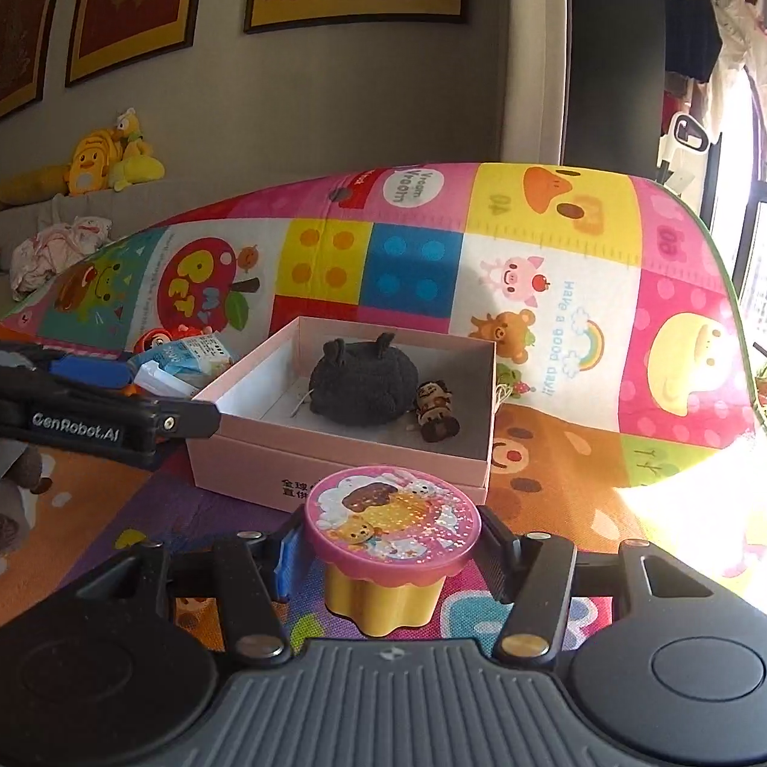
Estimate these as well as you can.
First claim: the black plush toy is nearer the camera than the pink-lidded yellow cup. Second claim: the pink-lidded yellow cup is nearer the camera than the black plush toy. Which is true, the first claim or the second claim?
The second claim.
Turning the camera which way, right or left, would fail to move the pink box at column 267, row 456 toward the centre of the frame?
Right.
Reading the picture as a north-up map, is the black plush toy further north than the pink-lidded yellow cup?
Yes.
